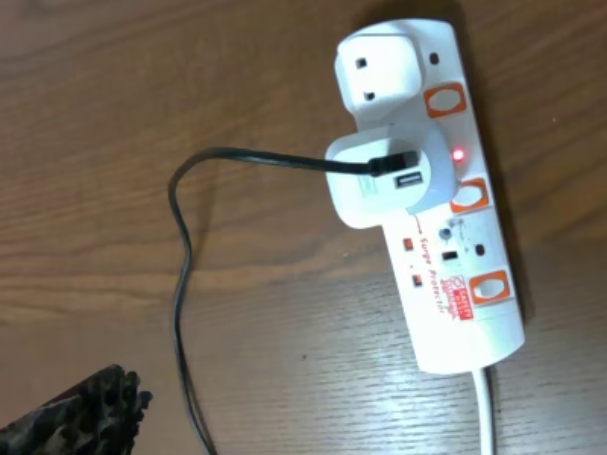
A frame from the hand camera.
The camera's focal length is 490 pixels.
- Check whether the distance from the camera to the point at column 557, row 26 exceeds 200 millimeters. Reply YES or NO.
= YES.
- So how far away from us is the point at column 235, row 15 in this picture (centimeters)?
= 33.0
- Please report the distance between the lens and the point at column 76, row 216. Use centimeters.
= 42.2
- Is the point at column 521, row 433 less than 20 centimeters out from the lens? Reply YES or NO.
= NO.
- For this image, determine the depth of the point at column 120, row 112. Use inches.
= 15.1
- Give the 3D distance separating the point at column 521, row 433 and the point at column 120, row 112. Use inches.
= 14.2
